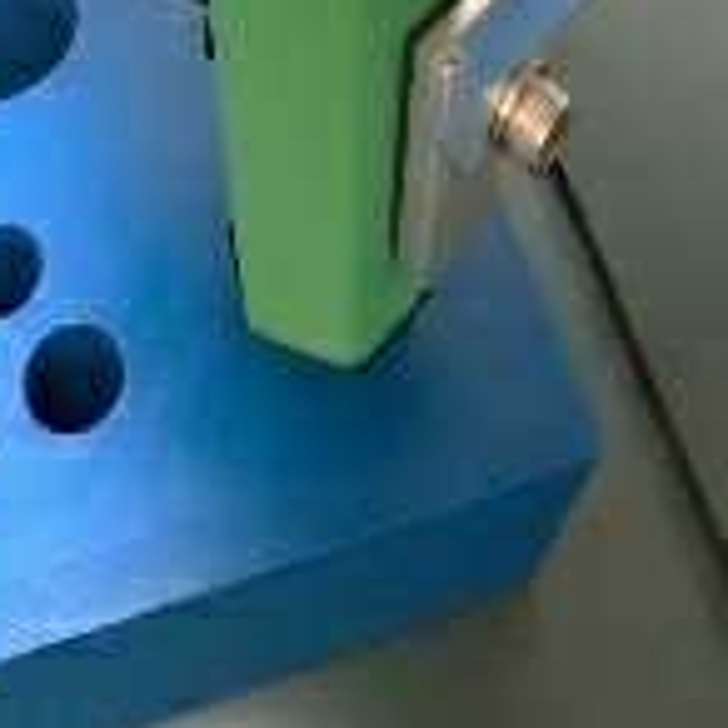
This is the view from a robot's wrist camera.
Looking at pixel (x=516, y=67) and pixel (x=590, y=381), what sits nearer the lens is pixel (x=516, y=67).
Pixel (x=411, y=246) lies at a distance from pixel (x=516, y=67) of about 32 millimetres.
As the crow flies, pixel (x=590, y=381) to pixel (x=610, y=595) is 48 millimetres.
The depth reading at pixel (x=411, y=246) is 137 millimetres.
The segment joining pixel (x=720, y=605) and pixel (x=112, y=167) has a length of 170 millimetres.
